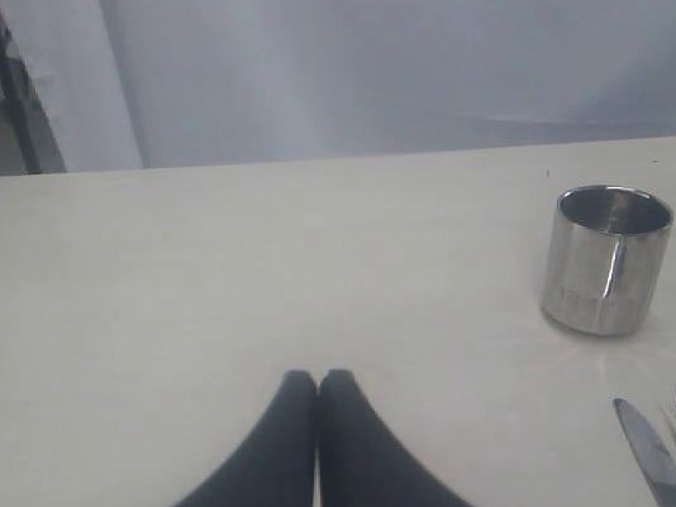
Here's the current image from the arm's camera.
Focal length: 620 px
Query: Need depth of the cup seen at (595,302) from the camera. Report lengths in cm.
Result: 39.3 centimeters
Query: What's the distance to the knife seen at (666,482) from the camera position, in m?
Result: 0.313 meters
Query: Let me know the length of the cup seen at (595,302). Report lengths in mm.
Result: 101 millimeters
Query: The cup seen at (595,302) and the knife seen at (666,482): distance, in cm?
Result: 11.6 centimeters
